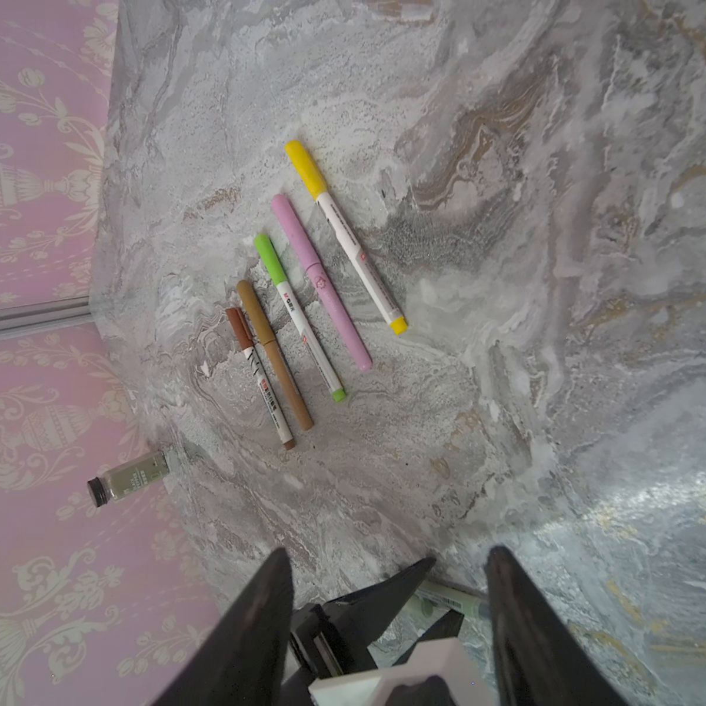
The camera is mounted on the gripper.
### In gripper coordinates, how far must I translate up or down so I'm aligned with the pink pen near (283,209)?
The TCP, moving up or down in the gripper frame to center on the pink pen near (283,209), needs to go 0.039 m up.

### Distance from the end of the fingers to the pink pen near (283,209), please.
The fingertips are 0.253 m from the pink pen near (283,209).

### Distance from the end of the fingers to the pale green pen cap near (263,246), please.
The fingertips are 0.276 m from the pale green pen cap near (263,246).

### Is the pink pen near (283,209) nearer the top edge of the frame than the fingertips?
Yes.

